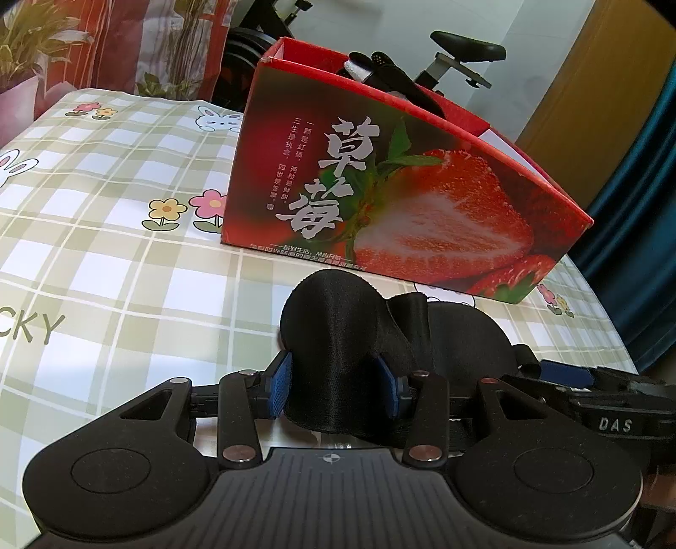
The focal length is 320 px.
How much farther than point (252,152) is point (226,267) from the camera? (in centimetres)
3.6
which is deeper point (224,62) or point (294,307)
point (224,62)
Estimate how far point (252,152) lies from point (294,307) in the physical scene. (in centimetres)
8.9
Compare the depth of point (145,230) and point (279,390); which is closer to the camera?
point (279,390)
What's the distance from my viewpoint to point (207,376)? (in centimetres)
14.7
